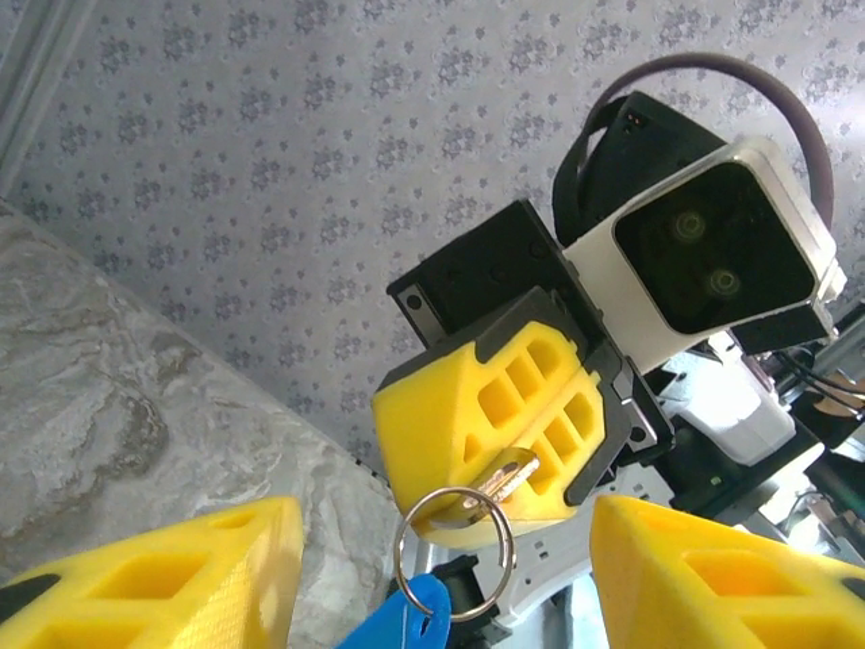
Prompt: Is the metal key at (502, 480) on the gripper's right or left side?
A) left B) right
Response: B

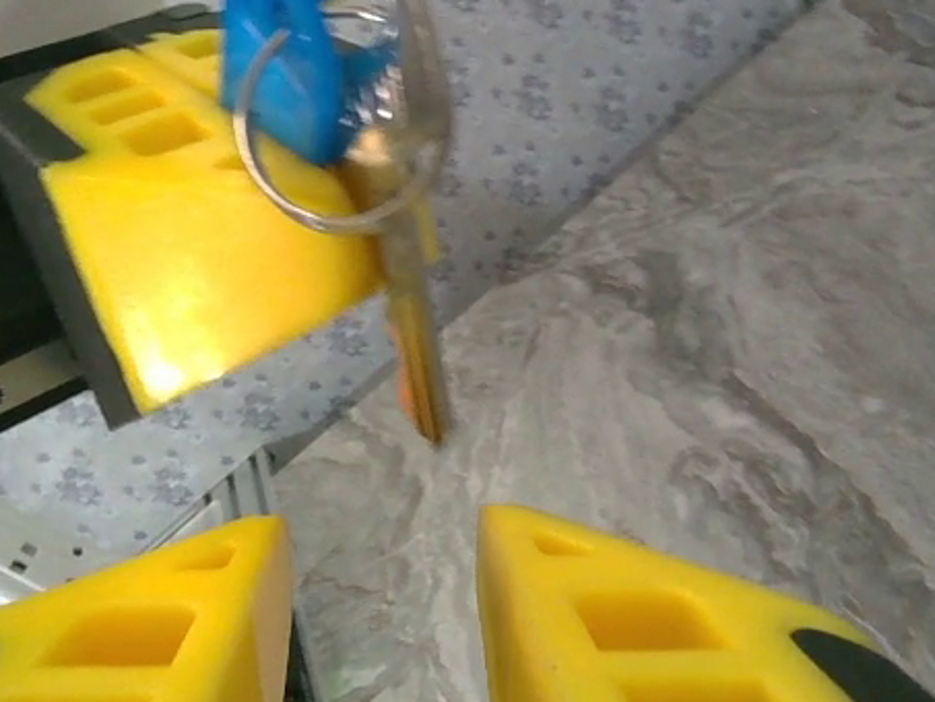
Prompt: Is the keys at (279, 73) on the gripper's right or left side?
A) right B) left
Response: B

